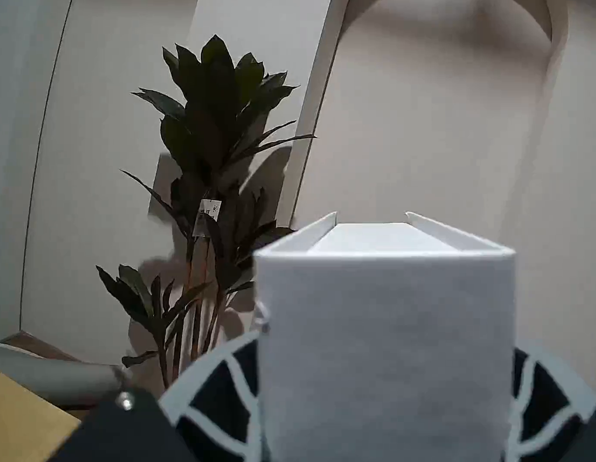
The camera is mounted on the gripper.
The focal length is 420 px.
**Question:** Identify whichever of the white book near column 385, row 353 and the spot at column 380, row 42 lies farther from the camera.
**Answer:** the spot at column 380, row 42

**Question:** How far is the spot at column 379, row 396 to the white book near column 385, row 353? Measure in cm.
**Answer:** 0.9 centimeters

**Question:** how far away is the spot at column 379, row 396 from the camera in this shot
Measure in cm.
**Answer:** 8.3 centimeters

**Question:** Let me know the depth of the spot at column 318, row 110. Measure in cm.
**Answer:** 161.7 centimeters

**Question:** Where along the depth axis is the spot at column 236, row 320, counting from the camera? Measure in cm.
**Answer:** 162.9 centimeters

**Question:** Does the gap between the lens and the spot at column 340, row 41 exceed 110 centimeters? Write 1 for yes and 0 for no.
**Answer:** 1

